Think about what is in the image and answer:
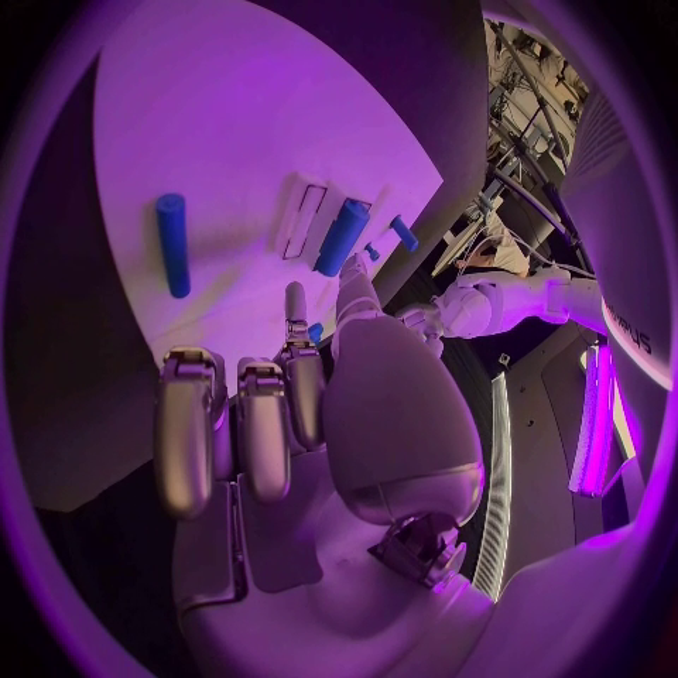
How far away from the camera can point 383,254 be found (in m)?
0.314

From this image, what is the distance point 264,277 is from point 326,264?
5.6 centimetres

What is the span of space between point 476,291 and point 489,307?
38mm

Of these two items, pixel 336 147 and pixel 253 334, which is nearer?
pixel 336 147

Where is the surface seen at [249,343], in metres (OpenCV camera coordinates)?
(-0.107, 0.005, 0.227)

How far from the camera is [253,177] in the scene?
88 mm

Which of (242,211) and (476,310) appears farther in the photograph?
(476,310)

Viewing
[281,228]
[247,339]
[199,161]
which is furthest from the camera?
[247,339]

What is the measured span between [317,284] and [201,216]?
16.5 cm

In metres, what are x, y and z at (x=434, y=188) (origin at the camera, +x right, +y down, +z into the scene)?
(0.163, -0.195, 0.247)

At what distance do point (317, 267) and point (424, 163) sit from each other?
0.172m

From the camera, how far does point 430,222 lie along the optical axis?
0.375 metres

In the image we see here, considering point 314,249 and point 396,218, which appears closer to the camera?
point 314,249

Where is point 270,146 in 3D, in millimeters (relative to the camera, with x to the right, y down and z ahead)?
(-34, -84, 80)

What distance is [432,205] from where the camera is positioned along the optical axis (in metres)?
0.304

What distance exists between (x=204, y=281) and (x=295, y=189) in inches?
3.21

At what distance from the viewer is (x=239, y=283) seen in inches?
5.62

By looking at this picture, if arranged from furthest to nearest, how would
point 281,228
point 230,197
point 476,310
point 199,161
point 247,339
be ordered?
1. point 476,310
2. point 247,339
3. point 281,228
4. point 230,197
5. point 199,161

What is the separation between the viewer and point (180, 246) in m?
0.071

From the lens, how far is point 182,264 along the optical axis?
8.0 cm

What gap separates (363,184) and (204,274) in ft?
0.475

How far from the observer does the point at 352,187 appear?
0.144 metres

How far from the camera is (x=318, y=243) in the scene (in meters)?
0.151
